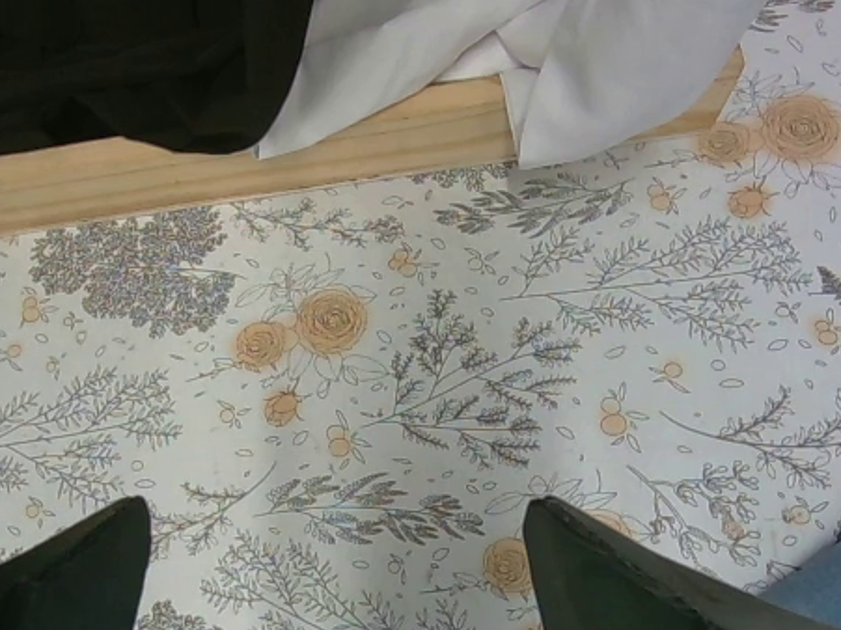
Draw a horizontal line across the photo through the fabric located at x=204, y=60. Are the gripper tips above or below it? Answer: below
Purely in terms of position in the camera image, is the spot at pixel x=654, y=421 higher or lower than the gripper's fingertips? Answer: higher
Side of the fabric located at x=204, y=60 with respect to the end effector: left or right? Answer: left
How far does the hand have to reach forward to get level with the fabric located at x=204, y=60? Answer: 0.319 meters
